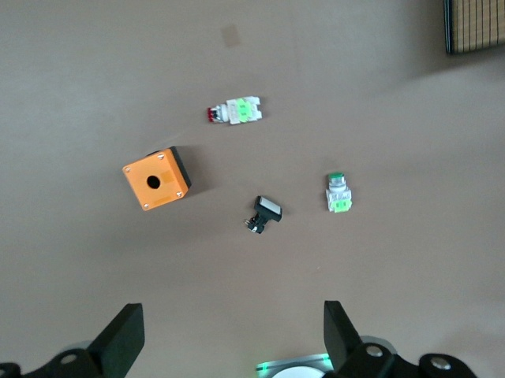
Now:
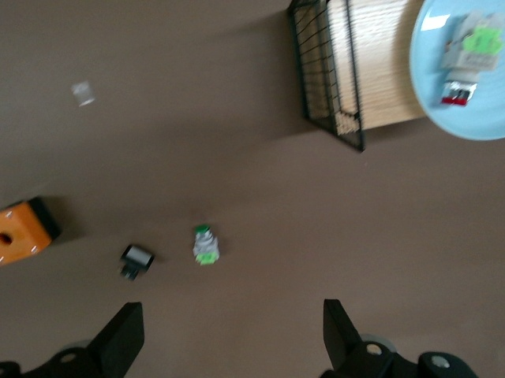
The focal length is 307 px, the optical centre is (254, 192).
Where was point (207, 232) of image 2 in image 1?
[343, 178]
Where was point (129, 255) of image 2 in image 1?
[262, 203]
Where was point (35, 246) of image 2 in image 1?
[181, 191]
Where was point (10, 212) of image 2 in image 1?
[162, 154]
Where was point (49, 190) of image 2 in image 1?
[184, 139]
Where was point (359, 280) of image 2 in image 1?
[489, 231]
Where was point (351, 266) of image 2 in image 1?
[482, 215]
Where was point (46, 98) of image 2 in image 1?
[192, 43]
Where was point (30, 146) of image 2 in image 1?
[172, 93]
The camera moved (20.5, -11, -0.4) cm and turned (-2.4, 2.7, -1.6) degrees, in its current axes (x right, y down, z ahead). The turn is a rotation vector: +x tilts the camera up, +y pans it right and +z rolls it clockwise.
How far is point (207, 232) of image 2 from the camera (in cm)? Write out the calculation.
Same point in image 1: (343, 178)
Lens distortion: small
With the camera's turn undone = (343, 178) rotated by (2.4, -2.7, 1.6) degrees = (328, 168)
Shift in x = 328 - 207 = 121 px
Pixels from centre = 328 - 254 = 74 px
Depth = (focal length · move right - pixels from centre · move ahead) / shift = (307 · 20.5 - 74 · (-0.4)) / 121 = (6293.5 - (-29.6)) / 121 = 6323.1 / 121 = 52.3 cm
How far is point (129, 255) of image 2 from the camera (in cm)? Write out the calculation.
Same point in image 1: (262, 203)
Lens distortion: small
With the camera's turn undone = (262, 203) rotated by (2.4, -2.7, 1.6) degrees = (247, 190)
Shift in x = 247 - 129 = 118 px
Pixels from centre = 247 - 254 = -7 px
Depth = (focal length · move right - pixels from centre · move ahead) / shift = (307 · 20.5 - (-7) · (-0.4)) / 118 = (6293.5 - 2.8) / 118 = 6290.7 / 118 = 53.3 cm
